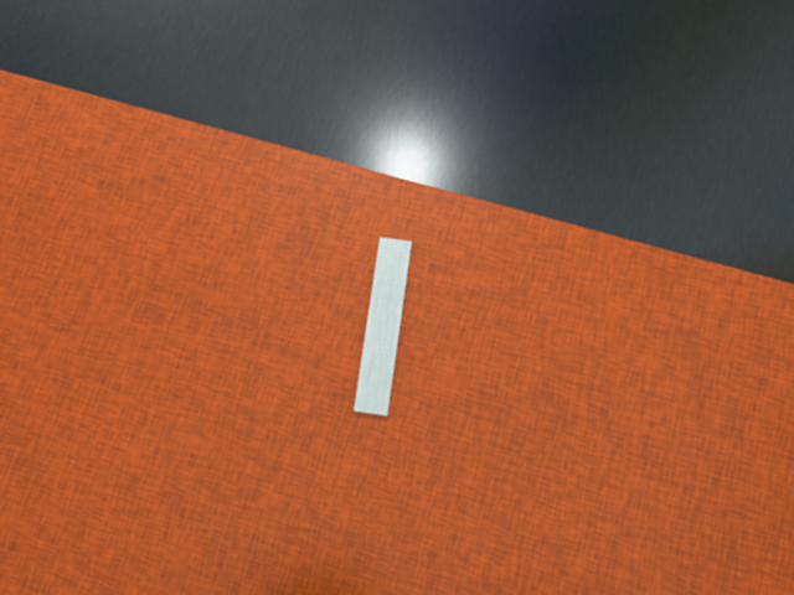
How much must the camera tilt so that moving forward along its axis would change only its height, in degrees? 9 degrees
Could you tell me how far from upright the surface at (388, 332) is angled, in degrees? 90 degrees
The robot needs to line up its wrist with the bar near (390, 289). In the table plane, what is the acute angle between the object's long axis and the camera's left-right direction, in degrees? 82 degrees
